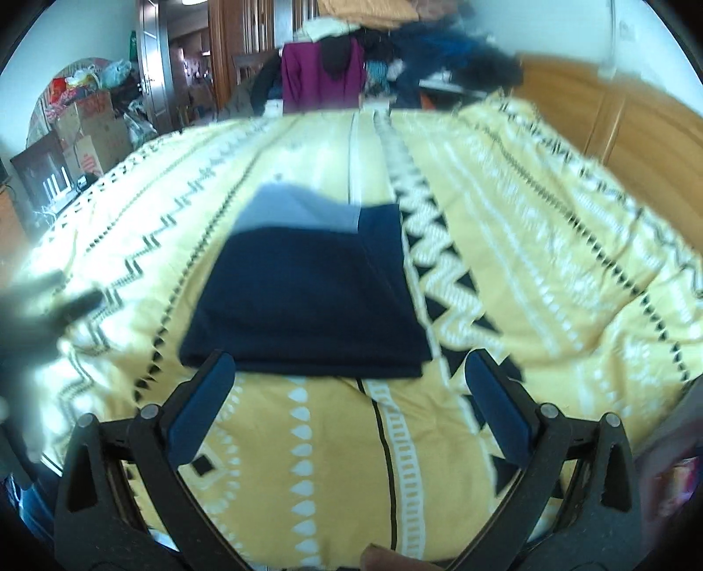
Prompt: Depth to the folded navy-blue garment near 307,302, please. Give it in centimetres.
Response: It's roughly 30.8 centimetres from the lens.

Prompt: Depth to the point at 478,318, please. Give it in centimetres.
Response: It's roughly 33.2 centimetres from the lens.

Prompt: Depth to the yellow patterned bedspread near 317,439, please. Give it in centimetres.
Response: It's roughly 21.8 centimetres from the lens.

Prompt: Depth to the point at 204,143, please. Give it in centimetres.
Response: It's roughly 86.4 centimetres from the lens.

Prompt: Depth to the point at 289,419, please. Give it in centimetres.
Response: It's roughly 22.9 centimetres from the lens.

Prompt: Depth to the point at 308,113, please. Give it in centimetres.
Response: It's roughly 120.4 centimetres from the lens.

